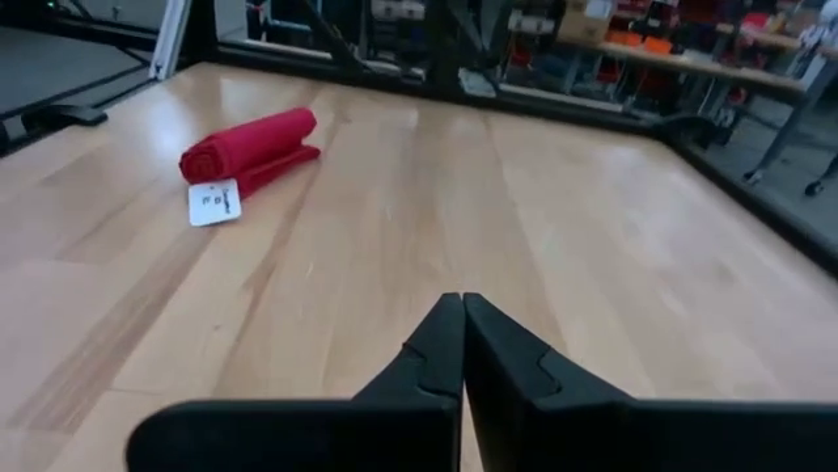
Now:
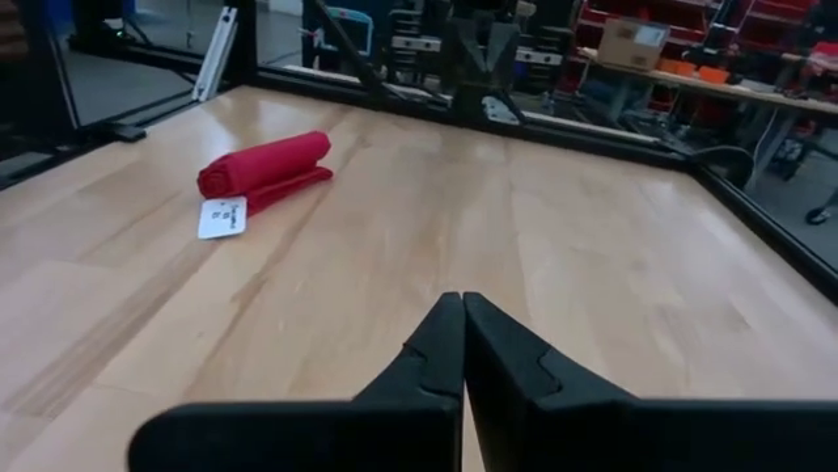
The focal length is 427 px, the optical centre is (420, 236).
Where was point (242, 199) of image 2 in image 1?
[233, 182]
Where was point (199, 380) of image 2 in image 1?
[224, 377]
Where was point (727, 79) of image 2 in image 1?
[670, 50]
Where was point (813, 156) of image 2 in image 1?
[745, 123]
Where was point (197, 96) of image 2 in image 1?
[154, 74]
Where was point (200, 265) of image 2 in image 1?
[200, 254]
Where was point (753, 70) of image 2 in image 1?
[693, 40]
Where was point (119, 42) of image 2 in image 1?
[51, 14]
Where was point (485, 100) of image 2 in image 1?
[459, 73]
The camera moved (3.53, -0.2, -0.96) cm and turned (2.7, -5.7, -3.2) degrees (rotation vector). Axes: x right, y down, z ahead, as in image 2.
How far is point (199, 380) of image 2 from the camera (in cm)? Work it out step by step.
Match in image 1: (224, 377)
Lens distortion: small
Corrected for the turn = (224, 377) rotated by (-2.7, 5.7, 3.2) degrees = (263, 384)
Disparity in x = 263 - 199 = 64 px
Pixels from centre = 263 - 420 = -157 px
Depth = (focal length × move right - pixels from centre × move ahead) / disparity = (427 × 3.53 - (-157) × (-0.96)) / 64 = (1507.31 - 150.72) / 64 = 1356.59 / 64 = 21.2 cm
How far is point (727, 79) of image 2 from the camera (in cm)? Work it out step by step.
Match in image 1: (670, 50)
Lens distortion: small
Corrected for the turn = (670, 50) rotated by (-2.7, 5.7, 3.2) degrees = (735, 78)
Disparity in x = 735 - 727 = 8 px, too small to triangulate
Depth ≈ 234.7 cm
